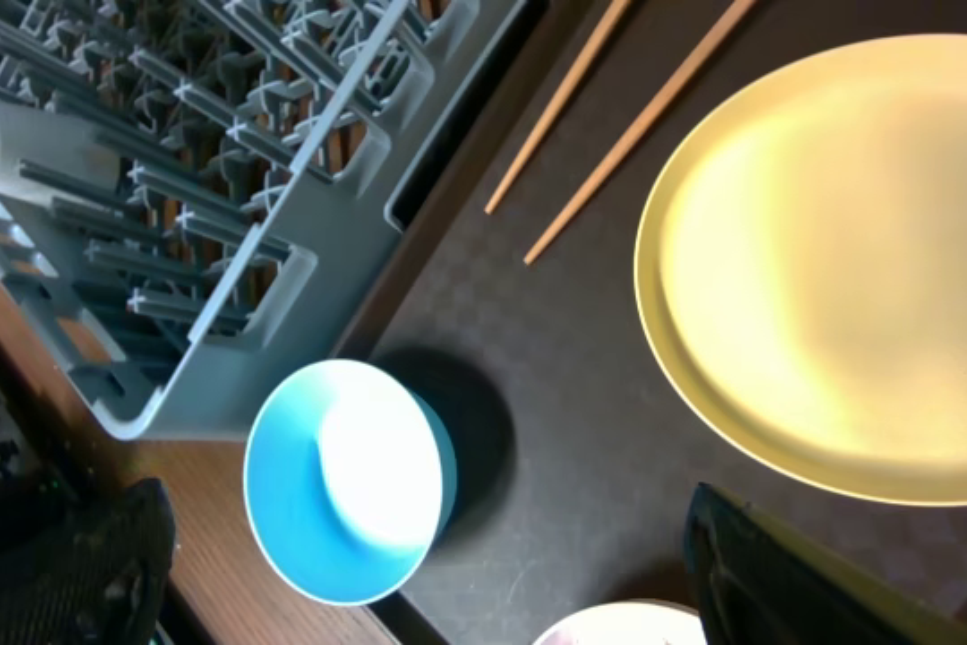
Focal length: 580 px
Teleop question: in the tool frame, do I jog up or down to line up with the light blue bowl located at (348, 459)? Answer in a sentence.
For pointing at the light blue bowl located at (348, 459), the required vertical shift in the gripper's own frame is down.
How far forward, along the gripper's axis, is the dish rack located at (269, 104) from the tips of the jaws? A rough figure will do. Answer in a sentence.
Looking down the gripper's axis, the fingertips are behind the dish rack by 0.34 meters.
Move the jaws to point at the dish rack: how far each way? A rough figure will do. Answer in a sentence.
Getting the TCP in line with the dish rack takes 0.10 meters left and 0.04 meters up.
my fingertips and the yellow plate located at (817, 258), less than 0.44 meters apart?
Yes
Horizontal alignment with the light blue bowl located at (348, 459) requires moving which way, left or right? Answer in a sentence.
Compared with the jaws, the light blue bowl is off to the left.
